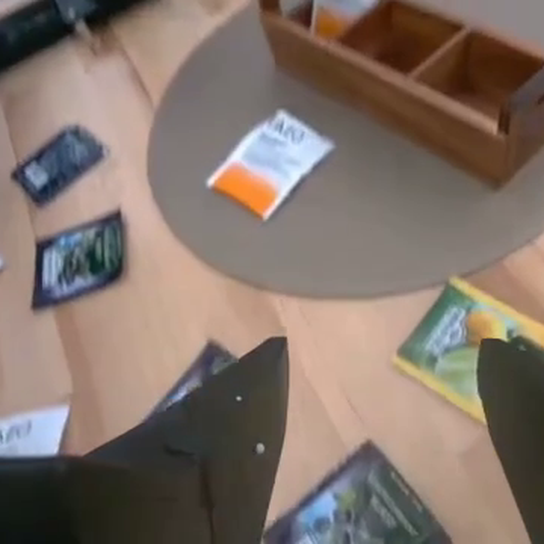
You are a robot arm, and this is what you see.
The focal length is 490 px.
(1) Told to pick the object farther right in the photo, which should the robot choose: the dark packet near 80,259 or the white-and-orange tea packet near 281,148?
(a) the white-and-orange tea packet
(b) the dark packet
Solution: (a)
(2) Which of the image's two halves, left or right, should you print if you want the dark packet near 80,259 in the print?
(a) right
(b) left
Solution: (b)
